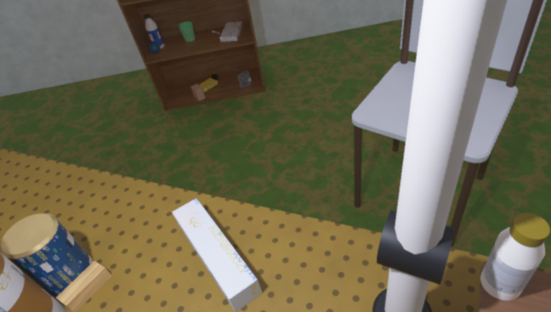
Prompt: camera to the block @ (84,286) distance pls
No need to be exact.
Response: around 56 cm

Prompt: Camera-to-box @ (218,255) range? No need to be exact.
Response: around 55 cm

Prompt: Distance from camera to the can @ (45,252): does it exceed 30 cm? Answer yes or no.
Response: yes

